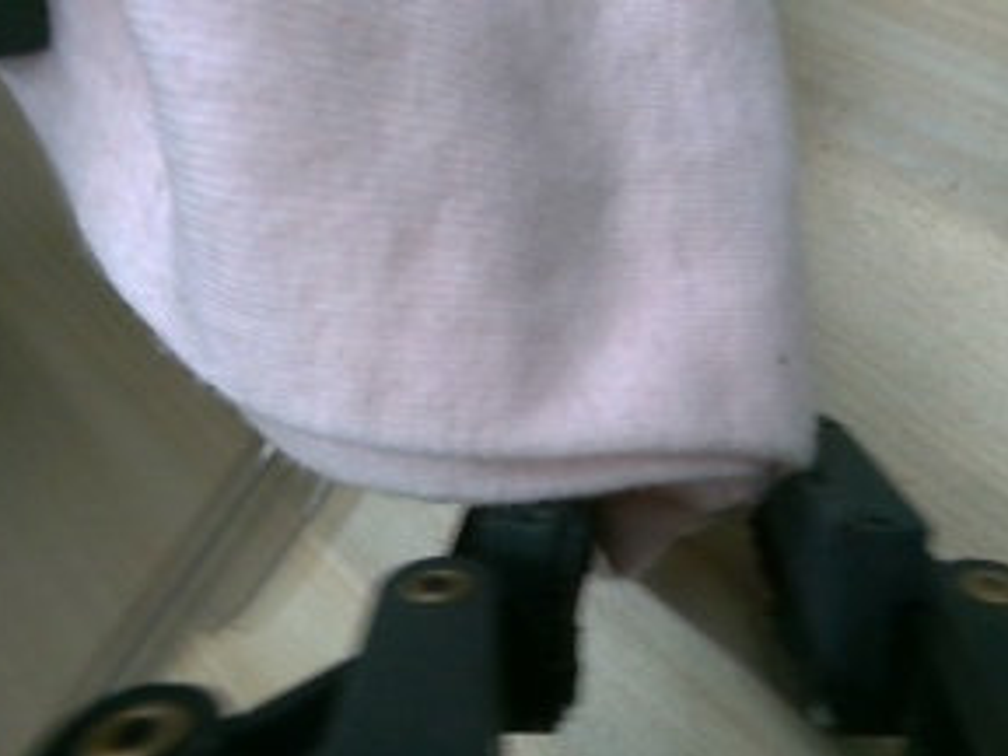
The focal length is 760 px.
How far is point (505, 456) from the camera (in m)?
0.073
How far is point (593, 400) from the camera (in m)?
0.073
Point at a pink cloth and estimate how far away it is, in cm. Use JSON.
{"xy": [446, 225], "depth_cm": 6.6}
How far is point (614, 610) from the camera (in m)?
0.118
